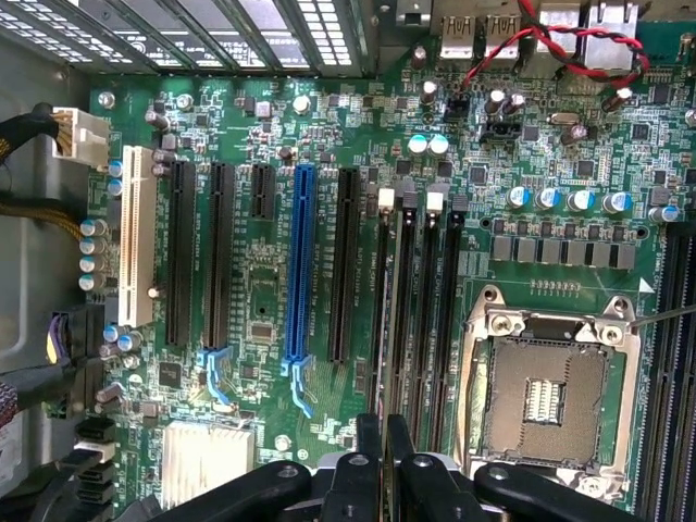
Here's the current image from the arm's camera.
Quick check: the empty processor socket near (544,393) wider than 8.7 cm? no
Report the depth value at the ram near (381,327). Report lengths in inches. 8.0 in
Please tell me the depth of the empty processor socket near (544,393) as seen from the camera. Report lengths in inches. 7.7 in
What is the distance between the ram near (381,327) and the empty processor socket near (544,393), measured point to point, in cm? 8.1 cm
